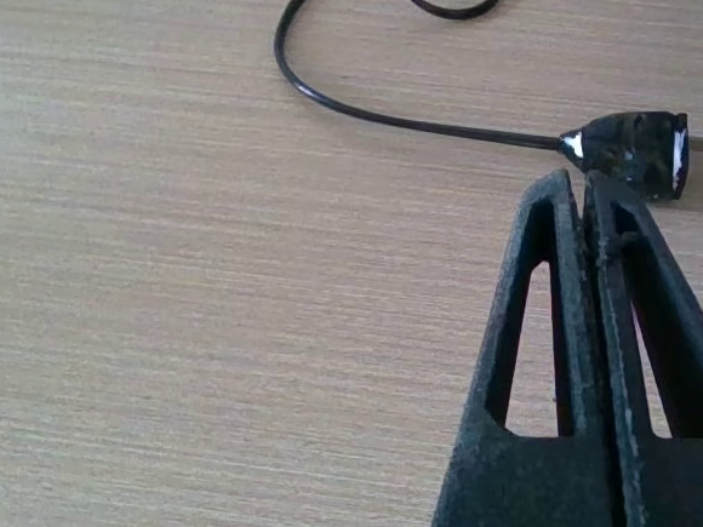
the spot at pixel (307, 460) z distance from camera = 9 in.
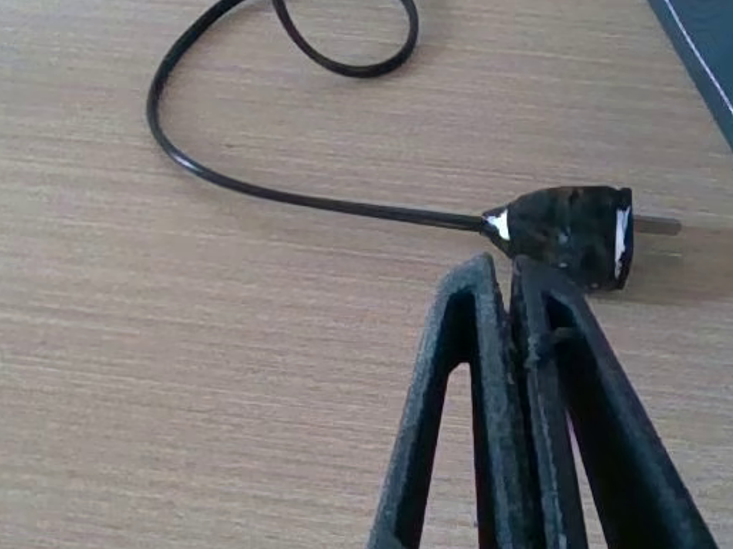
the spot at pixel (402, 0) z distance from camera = 14 in.
